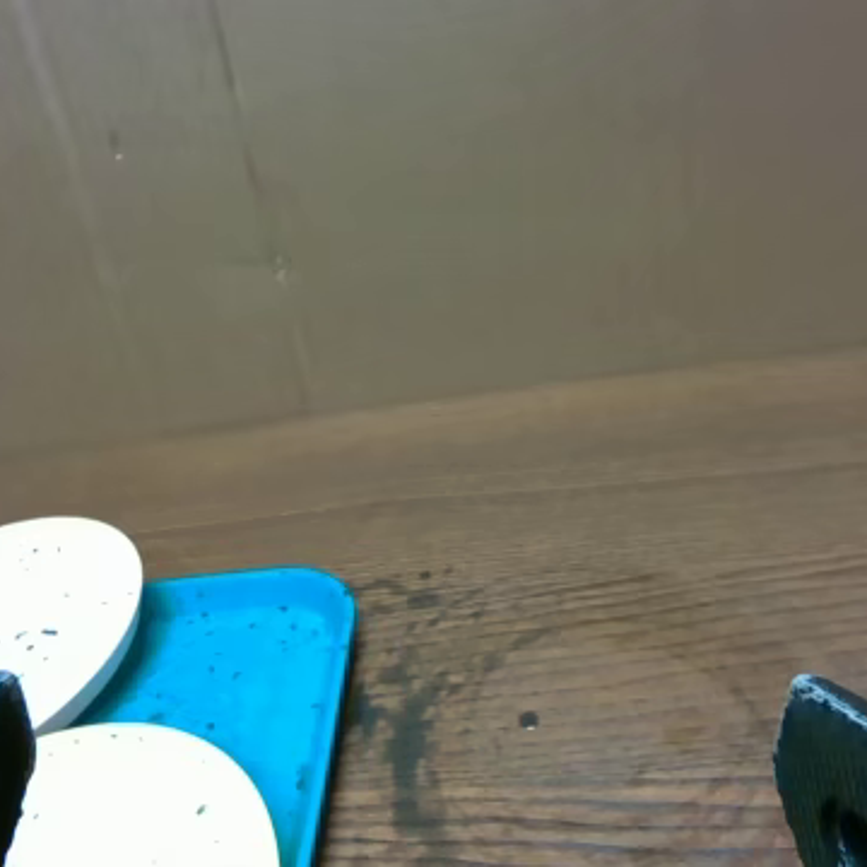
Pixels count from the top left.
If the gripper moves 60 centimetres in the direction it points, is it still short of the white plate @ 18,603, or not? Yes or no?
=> No
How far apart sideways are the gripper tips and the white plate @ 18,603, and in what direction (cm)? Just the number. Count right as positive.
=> -21.7
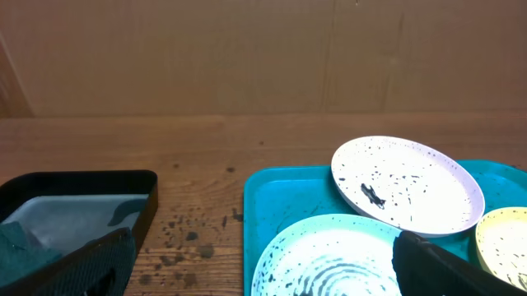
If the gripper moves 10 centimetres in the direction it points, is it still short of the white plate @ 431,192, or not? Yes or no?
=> Yes
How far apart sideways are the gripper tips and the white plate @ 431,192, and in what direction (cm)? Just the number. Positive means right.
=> +22.2
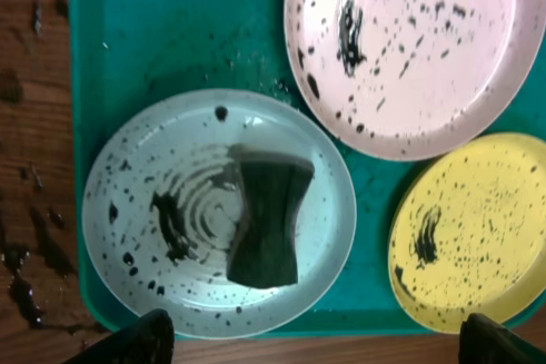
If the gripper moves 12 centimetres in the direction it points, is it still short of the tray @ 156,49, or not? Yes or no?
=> Yes
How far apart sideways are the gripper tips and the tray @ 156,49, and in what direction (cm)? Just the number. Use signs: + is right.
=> -10.2
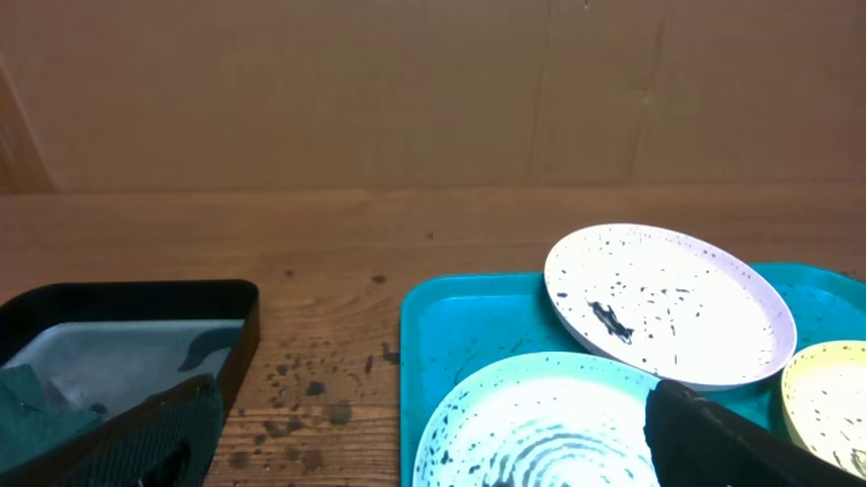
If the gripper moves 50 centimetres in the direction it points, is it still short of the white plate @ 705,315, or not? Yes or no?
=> No
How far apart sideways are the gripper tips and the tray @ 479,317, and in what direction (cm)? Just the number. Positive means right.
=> +3.8
